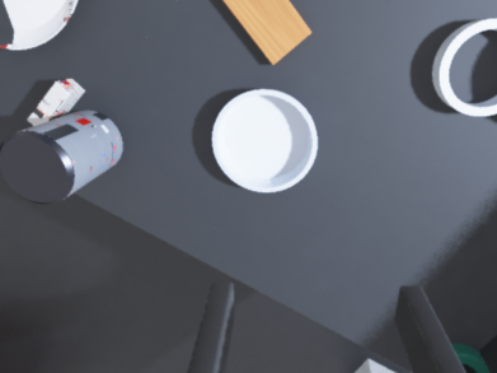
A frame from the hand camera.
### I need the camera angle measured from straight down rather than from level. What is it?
~24°

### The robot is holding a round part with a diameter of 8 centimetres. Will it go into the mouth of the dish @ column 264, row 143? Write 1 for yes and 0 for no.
1

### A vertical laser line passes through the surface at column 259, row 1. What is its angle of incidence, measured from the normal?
~0°

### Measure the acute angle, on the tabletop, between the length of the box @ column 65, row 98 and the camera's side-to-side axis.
~46°

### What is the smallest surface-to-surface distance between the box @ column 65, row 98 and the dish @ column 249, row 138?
~16 centimetres

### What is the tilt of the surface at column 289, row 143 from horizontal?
~0°

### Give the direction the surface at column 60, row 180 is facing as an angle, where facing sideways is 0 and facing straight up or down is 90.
~89°

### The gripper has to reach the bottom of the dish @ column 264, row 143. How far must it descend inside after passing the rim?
~2 centimetres

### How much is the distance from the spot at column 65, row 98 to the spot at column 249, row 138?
~20 centimetres

